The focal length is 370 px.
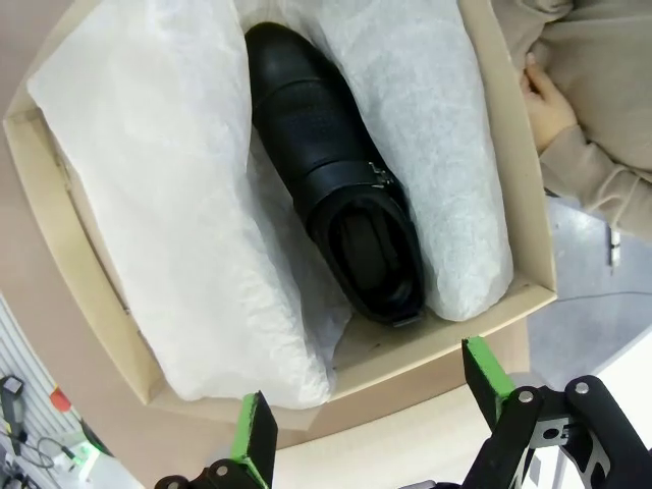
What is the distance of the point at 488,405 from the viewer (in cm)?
10.7

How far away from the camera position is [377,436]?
38.7 cm

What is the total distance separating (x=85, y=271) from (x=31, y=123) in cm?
15.7

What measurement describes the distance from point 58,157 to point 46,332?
227mm

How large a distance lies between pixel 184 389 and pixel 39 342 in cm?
24.4

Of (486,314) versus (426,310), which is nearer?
(486,314)

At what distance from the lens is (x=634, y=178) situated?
30.3 cm

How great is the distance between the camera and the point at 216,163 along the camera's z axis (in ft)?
0.69

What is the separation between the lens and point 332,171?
0.24 metres

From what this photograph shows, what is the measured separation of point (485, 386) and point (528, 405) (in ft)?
0.07

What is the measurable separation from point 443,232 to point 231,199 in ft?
0.48

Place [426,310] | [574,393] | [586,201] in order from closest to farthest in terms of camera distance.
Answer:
[574,393]
[426,310]
[586,201]

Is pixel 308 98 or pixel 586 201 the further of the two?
pixel 586 201

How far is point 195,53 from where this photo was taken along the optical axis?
0.609 ft

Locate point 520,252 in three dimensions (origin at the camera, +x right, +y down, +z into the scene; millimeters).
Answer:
(165, 1, 289)

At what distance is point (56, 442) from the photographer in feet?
1.58

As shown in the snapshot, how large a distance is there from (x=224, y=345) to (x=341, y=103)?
20.1cm

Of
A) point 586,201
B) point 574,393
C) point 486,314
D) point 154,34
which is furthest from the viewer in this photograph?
point 586,201

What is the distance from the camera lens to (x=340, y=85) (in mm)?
242

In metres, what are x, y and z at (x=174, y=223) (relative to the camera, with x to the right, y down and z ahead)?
(-0.107, -0.019, 0.244)

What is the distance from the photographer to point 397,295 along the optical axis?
11.10 inches

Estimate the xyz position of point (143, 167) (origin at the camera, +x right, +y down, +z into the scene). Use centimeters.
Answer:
(-12.9, -5.8, 23.3)

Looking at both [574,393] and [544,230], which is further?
[544,230]
